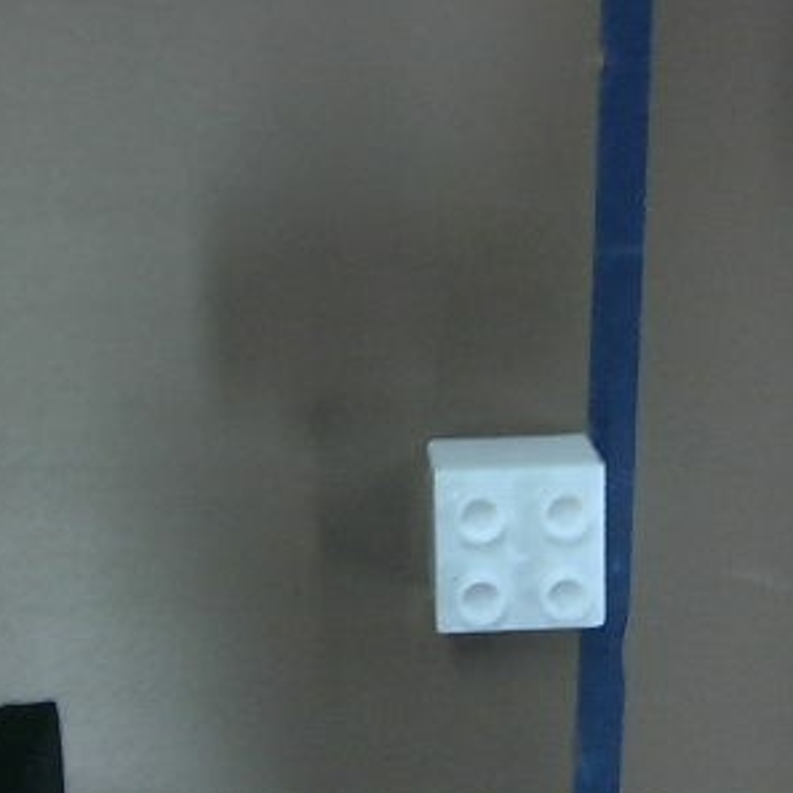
**Determine whether the white block is wider than 0.53 inches.**
yes

**how far away is the white block from the camera in this shot
Reply in plain English.**
Measured from the camera, the white block is 9 inches away.

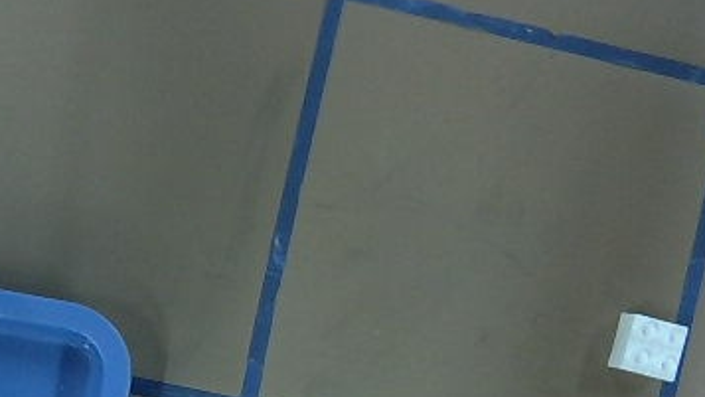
**how far away is the white block at (646,344) from the camera in this shot
Reply in plain English.**
Measured from the camera, the white block at (646,344) is 20 inches away.

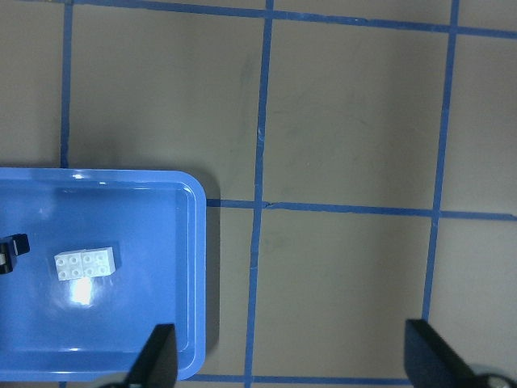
**how far away is the white block from the camera in this shot
Reply in plain English.**
Measured from the camera, the white block is 18 inches away.

